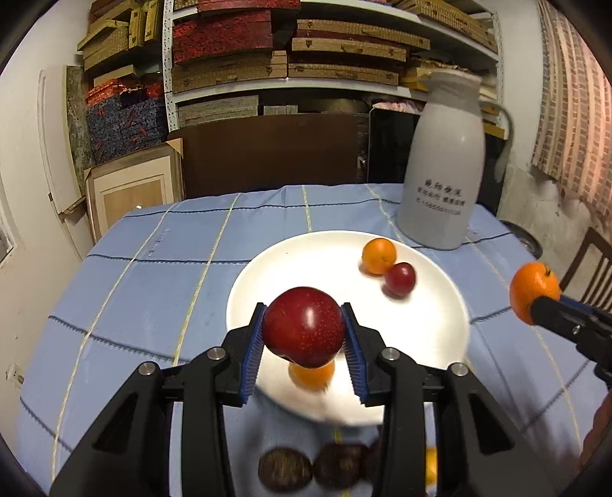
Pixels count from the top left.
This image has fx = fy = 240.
If you stretched a string from the orange fruit at (379, 254) straight to the dark red fruit at (302, 328), how long would it be?
Options: 96 mm | 44 mm | 208 mm
Answer: 208 mm
What distance is the white plate from the camera at?
Options: 230 mm | 851 mm | 550 mm | 356 mm
Answer: 230 mm
i need the depth for the orange fruit at (379, 254)
Options: 1199 mm | 277 mm | 736 mm | 452 mm
Answer: 277 mm
The dark red fruit at (302, 328): how wide?
Options: 16 mm | 24 mm | 10 mm | 37 mm
Answer: 37 mm
